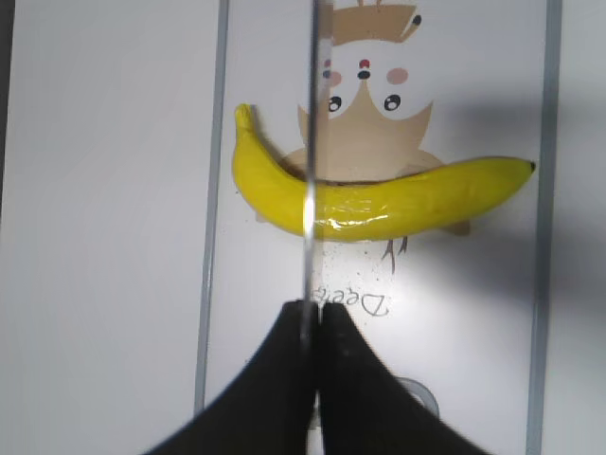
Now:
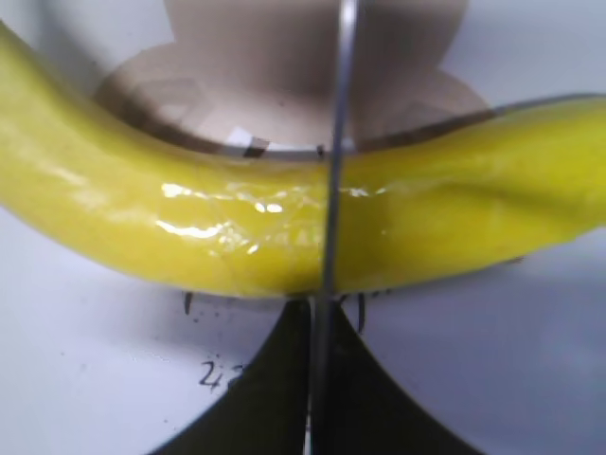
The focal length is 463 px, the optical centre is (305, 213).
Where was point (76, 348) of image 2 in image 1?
[266, 277]
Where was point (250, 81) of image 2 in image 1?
[338, 159]
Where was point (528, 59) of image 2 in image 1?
[459, 141]
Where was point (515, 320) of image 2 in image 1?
[465, 262]
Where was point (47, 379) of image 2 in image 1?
[253, 292]
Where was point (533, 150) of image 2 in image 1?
[440, 178]
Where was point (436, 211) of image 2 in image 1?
[403, 203]
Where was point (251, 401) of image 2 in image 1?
on the gripper
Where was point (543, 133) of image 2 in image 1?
[445, 172]
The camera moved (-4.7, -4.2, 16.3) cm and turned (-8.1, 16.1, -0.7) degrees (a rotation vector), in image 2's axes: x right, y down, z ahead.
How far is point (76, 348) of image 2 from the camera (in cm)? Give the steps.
Same point in image 1: (266, 277)
Lens distortion: small
Corrected for the turn = (266, 277) rotated by (8.1, -16.1, 0.7) degrees = (129, 211)
Parallax in y = 211 - 348 = -137 px
Pixels from centre = 211 - 213 = -2 px
Depth = (focal length × move down - pixels from centre × move ahead) / parallax = (463 × (-4.2) - (-2) × 16.3) / (-137) = (-1944.6 - (-32.6)) / (-137) = -1912 / (-137) = 14.0 cm
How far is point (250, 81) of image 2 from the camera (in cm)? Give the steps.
Same point in image 1: (338, 159)
Lens distortion: small
Corrected for the turn = (338, 159) rotated by (8.1, -16.1, 0.7) degrees = (206, 88)
Parallax in x = 206 - 250 = -44 px
Pixels from centre = 206 - 305 = -99 px
Depth = (focal length × move right - pixels from centre × move ahead) / parallax = (463 × (-4.7) - (-99) × 16.3) / (-44) = (-2176.1 - (-1613.7)) / (-44) = -562.4 / (-44) = 12.8 cm
